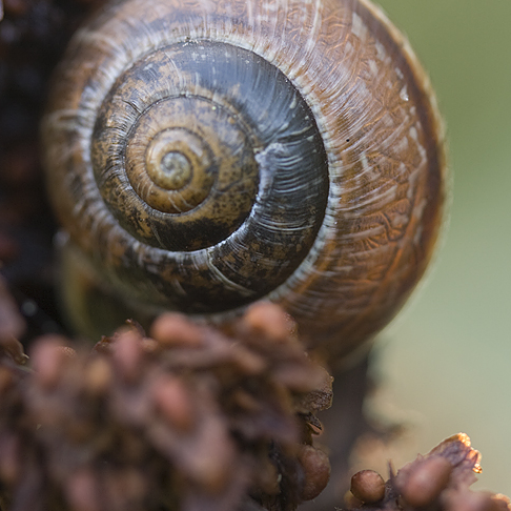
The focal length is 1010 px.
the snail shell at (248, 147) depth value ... 0.047 m
